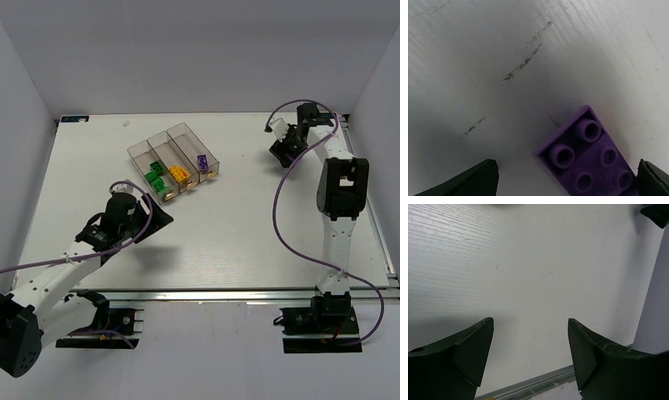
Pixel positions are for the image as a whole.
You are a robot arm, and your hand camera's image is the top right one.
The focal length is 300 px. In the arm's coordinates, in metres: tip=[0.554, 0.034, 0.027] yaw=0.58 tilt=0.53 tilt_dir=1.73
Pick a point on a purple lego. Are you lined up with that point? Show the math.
Purple lego: pixel (589, 169)
Going straight down, the gripper lands at: (567, 166)
Gap right in the image ≈ 0.009 m
Gap up in the image ≈ 0.004 m
Image right, in the arm's axes = (cos(yaw), sin(yaw)) = (cos(0.58), sin(0.58)) = (0.836, 0.548)
Image up, in the arm's axes = (-sin(yaw), cos(yaw)) = (-0.548, 0.836)
Move = gap right * image right + gap up * image up = 0.009 * (0.836, 0.548) + 0.004 * (-0.548, 0.836) = (0.005, 0.008) m
New position = tip + move = (0.554, 0.034) + (0.005, 0.008) = (0.559, 0.042) m
Length of the move = sqrt(0.005^2 + 0.008^2) = 0.009 m
Lined up (within 0.02 m)? 0.009 < 0.02, so yes
